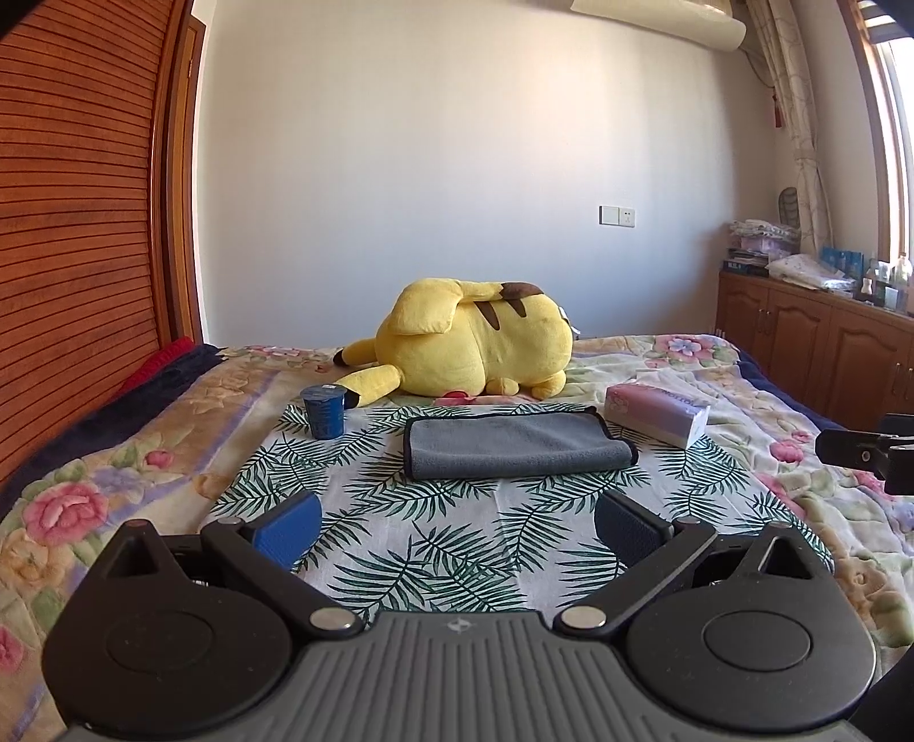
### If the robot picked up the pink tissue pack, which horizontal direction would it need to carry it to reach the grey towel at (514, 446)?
left

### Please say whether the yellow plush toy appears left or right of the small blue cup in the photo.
right

